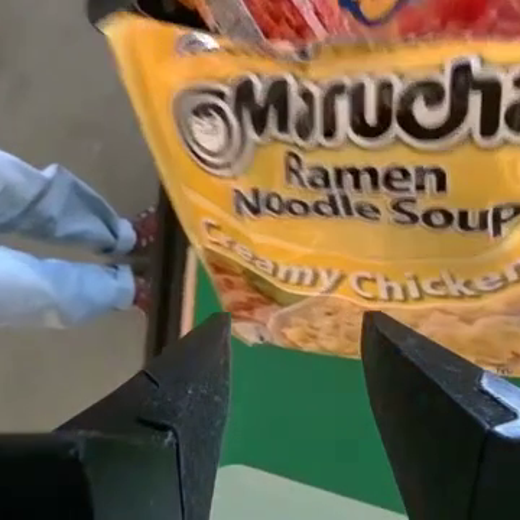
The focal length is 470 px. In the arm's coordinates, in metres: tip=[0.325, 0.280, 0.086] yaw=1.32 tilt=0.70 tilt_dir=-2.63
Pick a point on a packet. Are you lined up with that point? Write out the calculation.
Packet: at (441, 182)
Where the gripper would land, going straight down: (399, 334)
Error right in the image ≈ 0.029 m
Error up in the image ≈ 0.035 m
Image right, in the arm's axes = (cos(yaw), sin(yaw)) = (cos(1.32), sin(1.32)) = (0.248, 0.969)
Image up, in the arm's axes = (-sin(yaw), cos(yaw)) = (-0.969, 0.248)
Move = error right · image right + error up · image up = 0.029 · (0.248, 0.969) + 0.035 · (-0.969, 0.248) = (-0.027, 0.037) m
Goal = tip + move = (0.325, 0.280) + (-0.027, 0.037) = (0.298, 0.317) m
Distance to move = √((-0.027)² + 0.037²) = 0.046 m
Lined up (within 0.02 m)? 0.046 ≥ 0.02, so no
